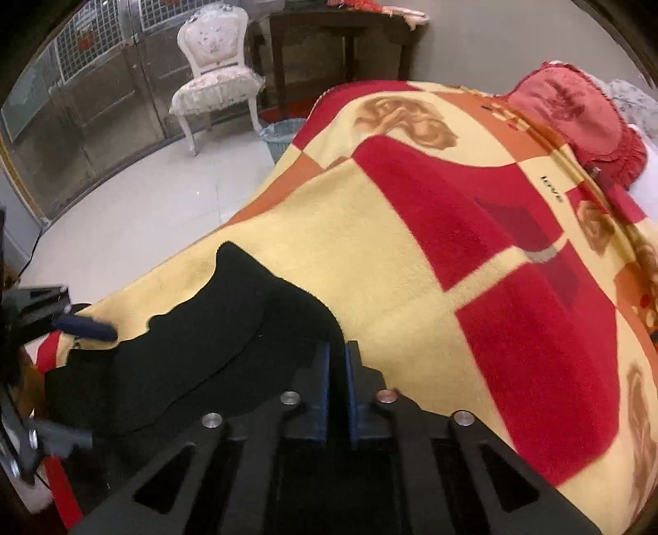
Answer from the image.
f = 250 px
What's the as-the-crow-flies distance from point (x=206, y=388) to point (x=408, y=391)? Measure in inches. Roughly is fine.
approximately 4 inches

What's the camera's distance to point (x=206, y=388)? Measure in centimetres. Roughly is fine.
approximately 11 centimetres

